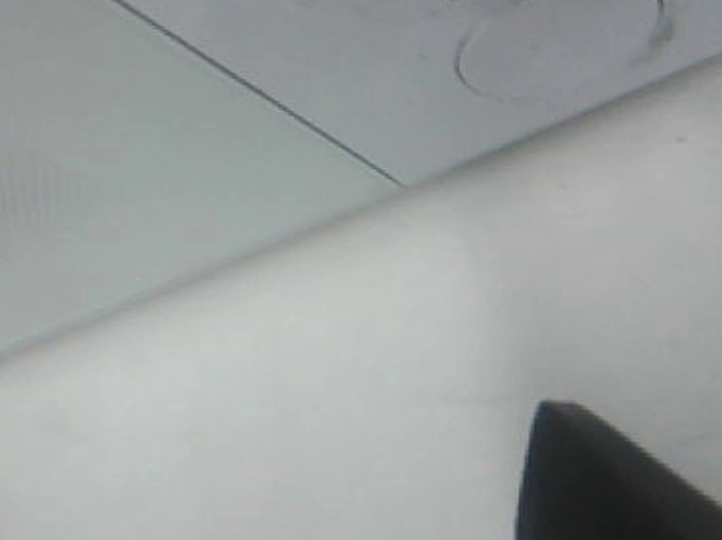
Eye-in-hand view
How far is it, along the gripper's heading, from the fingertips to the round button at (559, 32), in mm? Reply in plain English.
Depth-wise, along the approach, the round button at (559, 32) lies in front of the fingers by 68 millimetres.
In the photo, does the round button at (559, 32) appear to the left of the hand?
No
